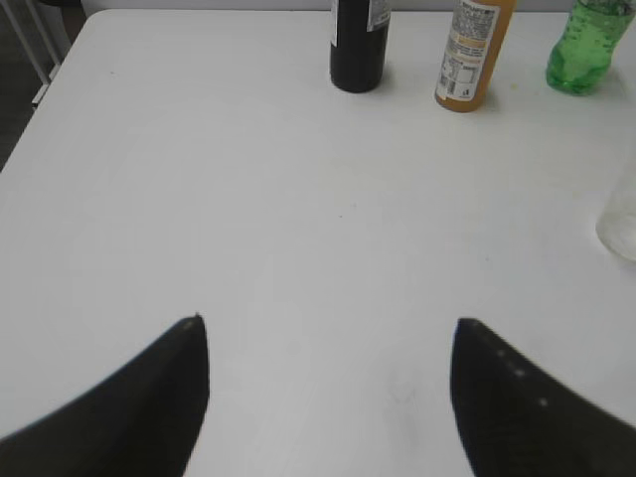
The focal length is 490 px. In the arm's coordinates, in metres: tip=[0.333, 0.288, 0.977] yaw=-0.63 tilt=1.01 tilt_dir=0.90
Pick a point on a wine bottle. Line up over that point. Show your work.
Wine bottle: pixel (359, 42)
Going straight down, the gripper lands: below the picture
Error right in the picture ~ 0.045 m
Error up in the picture ~ 0.408 m
Picture right, in the arm's axes = (cos(yaw), sin(yaw)) = (cos(-0.63), sin(-0.63)) = (0.808, -0.589)
Picture up, in the arm's axes = (-sin(yaw), cos(yaw)) = (0.589, 0.808)
Move = error right * picture right + error up * picture up = 0.045 * (0.808, -0.589) + 0.408 * (0.589, 0.808) = (0.277, 0.303) m
Target = tip + move = (0.333, 0.288) + (0.277, 0.303) = (0.610, 0.591) m
Length of the move = sqrt(0.277**2 + 0.303**2) = 0.411 m
Lined up before moving (within 0.02 m)? 0.411 >= 0.02, so no
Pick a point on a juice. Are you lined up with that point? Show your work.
Juice: pixel (473, 50)
Going straight down, the gripper lands: below the picture
Error right in the picture ~ 0.152 m
Error up in the picture ~ 0.374 m
Picture right, in the arm's axes = (cos(yaw), sin(yaw)) = (cos(-0.63), sin(-0.63)) = (0.808, -0.589)
Picture up, in the arm's axes = (-sin(yaw), cos(yaw)) = (0.589, 0.808)
Move = error right * picture right + error up * picture up = 0.152 * (0.808, -0.589) + 0.374 * (0.589, 0.808) = (0.343, 0.213) m
Target = tip + move = (0.333, 0.288) + (0.343, 0.213) = (0.676, 0.501) m
Length of the move = sqrt(0.343**2 + 0.213**2) = 0.404 m
Lined up (within 0.02 m)? 0.404 >= 0.02, so no
